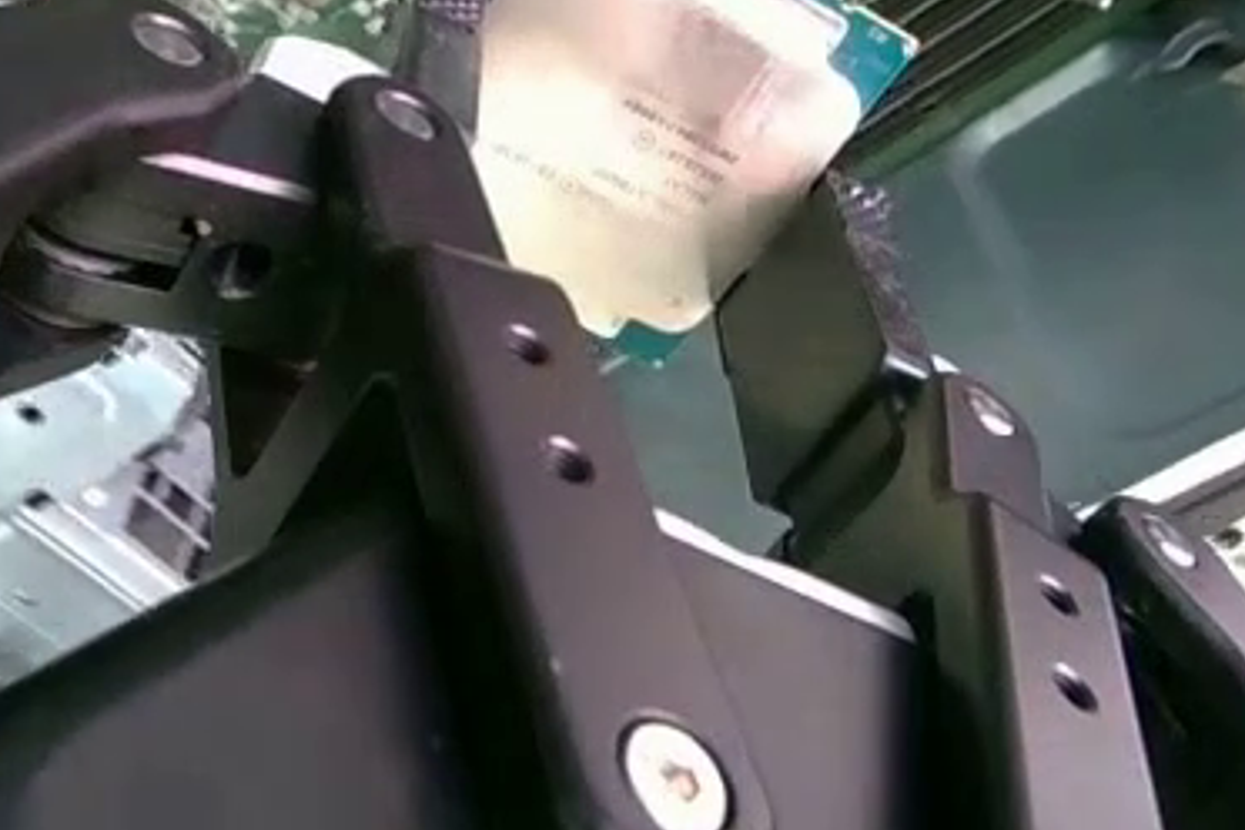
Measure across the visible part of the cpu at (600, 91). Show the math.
Actual span ≈ 4.1 cm
Endpoints: (482, 20), (792, 206)
Span in pixels = √((792 - 482)² + (206 - 20)²) = 362 px
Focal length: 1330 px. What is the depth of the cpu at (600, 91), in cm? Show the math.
Depth = focal length · actual span / span in pixels = 1330 · 4.1 / 362 = 15.1 cm
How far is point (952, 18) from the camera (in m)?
0.345
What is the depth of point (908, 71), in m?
0.352
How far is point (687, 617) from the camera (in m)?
0.073
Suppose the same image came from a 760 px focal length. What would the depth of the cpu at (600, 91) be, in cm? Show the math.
Depth = focal length · actual span / span in pixels = 760 · 4.1 / 362 = 8.6 cm
